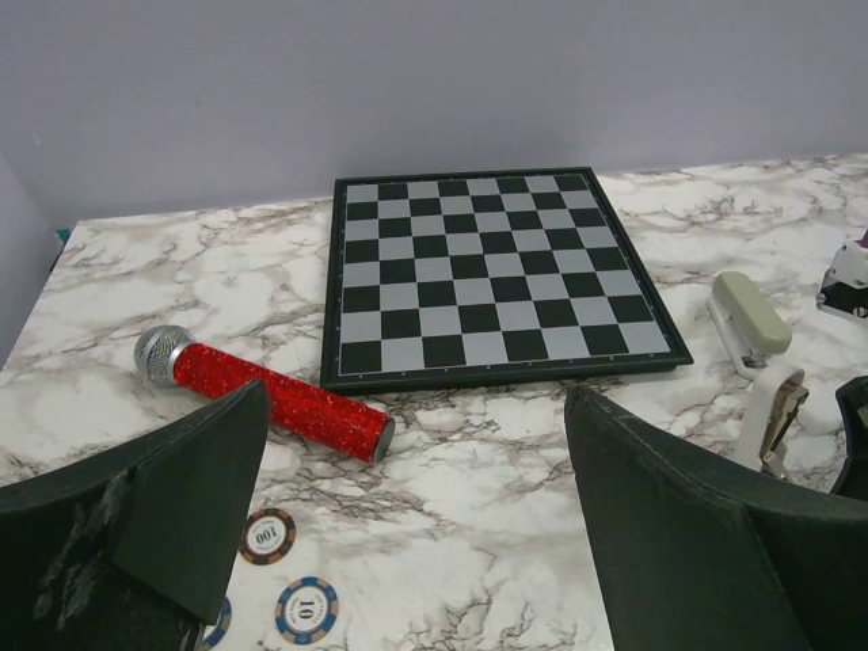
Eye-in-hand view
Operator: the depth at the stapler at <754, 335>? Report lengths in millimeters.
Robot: 440
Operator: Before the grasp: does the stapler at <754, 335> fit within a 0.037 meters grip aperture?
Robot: No.
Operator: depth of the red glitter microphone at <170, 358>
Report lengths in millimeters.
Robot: 430
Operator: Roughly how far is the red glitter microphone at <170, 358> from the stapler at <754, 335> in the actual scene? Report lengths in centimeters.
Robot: 48.3
